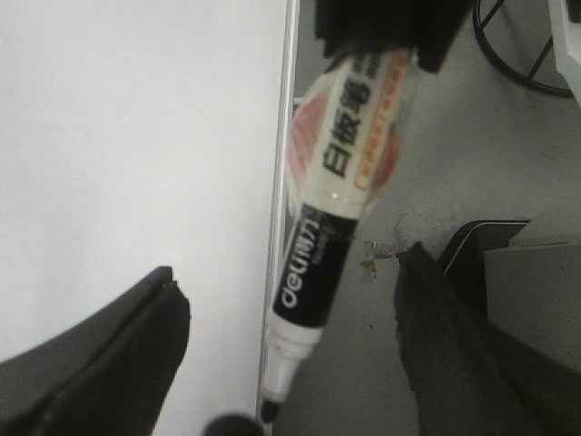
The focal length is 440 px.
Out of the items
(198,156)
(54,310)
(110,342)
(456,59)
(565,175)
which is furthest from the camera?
(456,59)

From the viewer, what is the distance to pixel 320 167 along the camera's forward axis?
4.15 inches

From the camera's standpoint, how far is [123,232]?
297 mm

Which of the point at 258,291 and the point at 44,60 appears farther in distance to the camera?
the point at 258,291

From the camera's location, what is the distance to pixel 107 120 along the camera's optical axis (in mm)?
299

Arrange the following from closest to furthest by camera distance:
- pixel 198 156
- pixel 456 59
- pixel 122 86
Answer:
pixel 122 86, pixel 198 156, pixel 456 59

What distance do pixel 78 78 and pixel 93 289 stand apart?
0.442 ft

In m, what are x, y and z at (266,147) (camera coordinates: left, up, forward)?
(0.023, 0.046, 0.405)

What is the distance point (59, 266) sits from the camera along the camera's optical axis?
0.27 metres

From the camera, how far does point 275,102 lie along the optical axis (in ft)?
1.38

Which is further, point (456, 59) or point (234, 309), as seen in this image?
point (456, 59)

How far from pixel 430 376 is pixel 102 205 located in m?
0.25

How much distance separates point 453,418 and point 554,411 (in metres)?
0.02

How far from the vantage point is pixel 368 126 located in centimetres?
10.2

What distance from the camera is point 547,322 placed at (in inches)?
24.19

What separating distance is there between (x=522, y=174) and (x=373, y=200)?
1.09 meters

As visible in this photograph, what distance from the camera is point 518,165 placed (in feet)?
3.51

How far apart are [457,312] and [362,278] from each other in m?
0.99

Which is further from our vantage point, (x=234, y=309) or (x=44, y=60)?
(x=234, y=309)

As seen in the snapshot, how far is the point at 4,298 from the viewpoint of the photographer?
0.24m

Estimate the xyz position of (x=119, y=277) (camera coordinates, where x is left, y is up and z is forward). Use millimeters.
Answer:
(112, -52, 291)

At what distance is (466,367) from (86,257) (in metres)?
0.25

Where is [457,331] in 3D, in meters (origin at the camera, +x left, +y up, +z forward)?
(-0.032, -0.026, 0.085)
